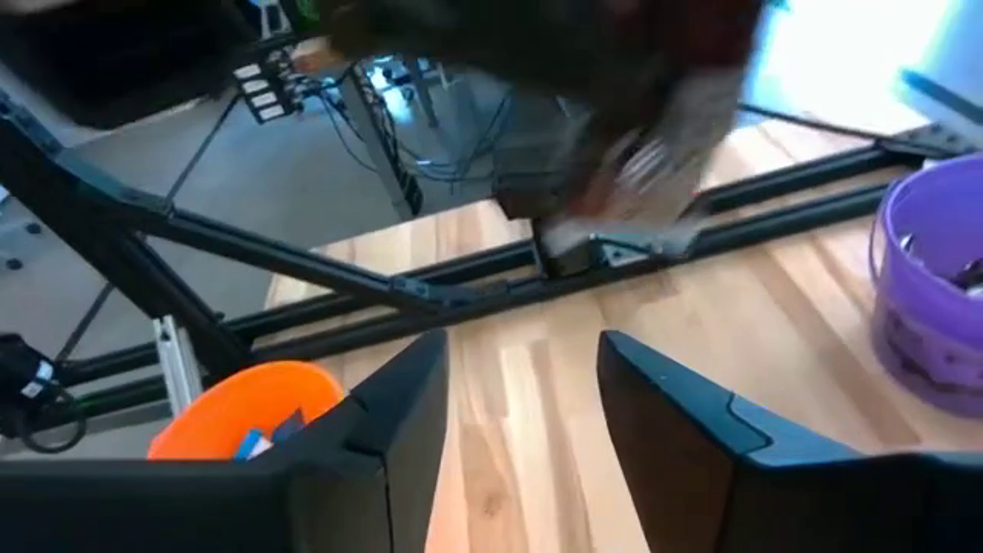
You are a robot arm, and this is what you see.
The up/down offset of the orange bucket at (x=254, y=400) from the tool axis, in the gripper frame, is 16 centimeters down.
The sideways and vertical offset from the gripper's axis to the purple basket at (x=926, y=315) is 24 centimeters right and 7 centimeters down.
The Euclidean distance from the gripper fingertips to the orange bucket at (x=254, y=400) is 33 centimeters.
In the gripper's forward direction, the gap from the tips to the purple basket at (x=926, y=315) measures 16 centimeters.
